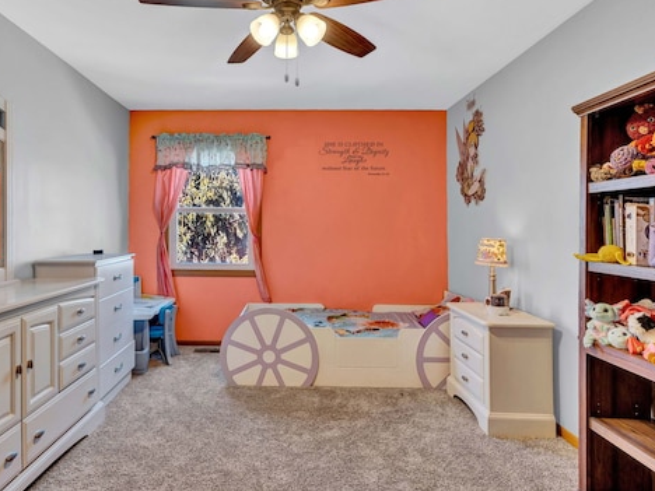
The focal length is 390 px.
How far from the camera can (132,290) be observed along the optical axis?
3.06 m

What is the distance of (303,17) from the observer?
1722 mm

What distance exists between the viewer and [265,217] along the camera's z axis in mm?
4052

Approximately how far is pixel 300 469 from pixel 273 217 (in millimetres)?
2501

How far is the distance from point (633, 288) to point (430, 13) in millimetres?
1733

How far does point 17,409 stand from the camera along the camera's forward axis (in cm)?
169

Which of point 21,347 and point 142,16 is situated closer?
point 21,347

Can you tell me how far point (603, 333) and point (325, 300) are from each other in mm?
2664

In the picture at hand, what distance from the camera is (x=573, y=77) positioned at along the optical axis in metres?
2.37

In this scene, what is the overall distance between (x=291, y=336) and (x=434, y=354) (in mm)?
1101

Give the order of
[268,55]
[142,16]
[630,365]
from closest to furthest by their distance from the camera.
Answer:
[630,365] < [142,16] < [268,55]

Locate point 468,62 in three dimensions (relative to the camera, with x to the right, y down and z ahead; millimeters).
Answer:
(1022, -1356, 2944)

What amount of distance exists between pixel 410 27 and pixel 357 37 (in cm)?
63

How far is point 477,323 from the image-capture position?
2615mm

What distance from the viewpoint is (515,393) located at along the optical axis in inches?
99.2

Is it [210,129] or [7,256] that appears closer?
[7,256]

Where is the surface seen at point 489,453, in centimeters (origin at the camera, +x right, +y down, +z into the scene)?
(89, 115, 231)

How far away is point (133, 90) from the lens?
10.9 ft

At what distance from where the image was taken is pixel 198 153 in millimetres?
3893

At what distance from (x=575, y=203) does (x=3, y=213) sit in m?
3.33

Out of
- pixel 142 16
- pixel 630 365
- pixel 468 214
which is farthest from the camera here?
pixel 468 214

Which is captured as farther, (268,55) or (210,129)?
(210,129)

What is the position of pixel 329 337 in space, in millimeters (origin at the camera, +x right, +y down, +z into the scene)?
(2, 717, 3106)
